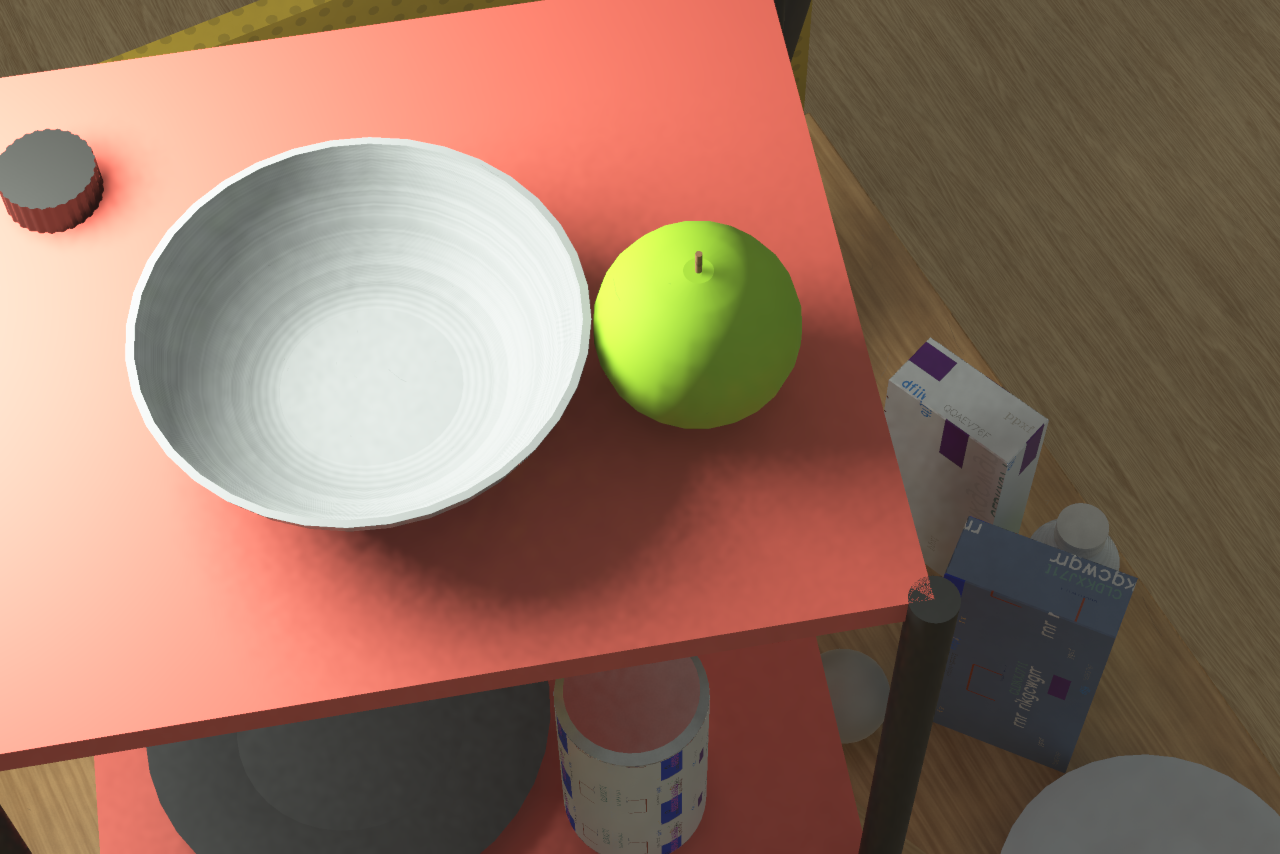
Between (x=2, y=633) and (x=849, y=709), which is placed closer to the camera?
(x=2, y=633)

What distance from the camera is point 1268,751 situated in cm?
211.5

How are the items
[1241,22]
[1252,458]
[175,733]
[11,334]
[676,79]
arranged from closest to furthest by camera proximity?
[175,733], [11,334], [676,79], [1252,458], [1241,22]

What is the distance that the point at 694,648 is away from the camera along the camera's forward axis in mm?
835

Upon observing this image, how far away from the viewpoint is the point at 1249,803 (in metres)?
1.399

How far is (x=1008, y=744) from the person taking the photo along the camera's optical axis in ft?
4.691

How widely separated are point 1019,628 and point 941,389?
15.1cm

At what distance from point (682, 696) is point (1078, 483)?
4.339 ft

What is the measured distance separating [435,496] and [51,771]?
0.689m

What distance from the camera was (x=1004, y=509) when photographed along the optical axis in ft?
4.607

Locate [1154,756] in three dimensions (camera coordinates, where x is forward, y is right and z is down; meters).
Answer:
(1.413, 0.307, 0.196)

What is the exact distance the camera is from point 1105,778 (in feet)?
4.625

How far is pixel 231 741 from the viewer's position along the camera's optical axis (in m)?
1.115

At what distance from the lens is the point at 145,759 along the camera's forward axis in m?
1.116

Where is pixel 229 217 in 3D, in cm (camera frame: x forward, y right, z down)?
(87.9, -15.2, -7.8)

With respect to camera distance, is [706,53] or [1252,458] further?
[1252,458]

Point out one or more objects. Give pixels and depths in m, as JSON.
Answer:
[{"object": "ball", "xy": [855, 692], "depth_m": 1.400}, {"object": "box", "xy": [1027, 642], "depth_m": 1.314}]

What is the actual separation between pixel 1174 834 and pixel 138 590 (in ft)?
2.533
